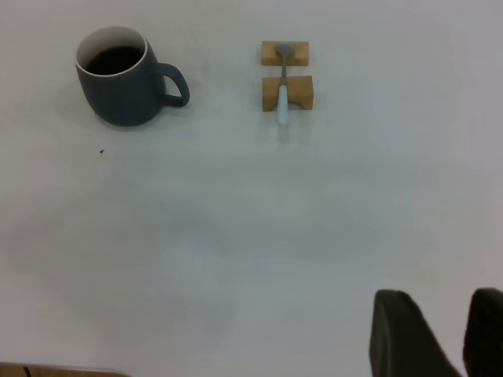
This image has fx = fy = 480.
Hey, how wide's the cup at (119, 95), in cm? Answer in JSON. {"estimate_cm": 9.0}
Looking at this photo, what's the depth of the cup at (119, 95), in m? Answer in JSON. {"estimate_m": 0.532}
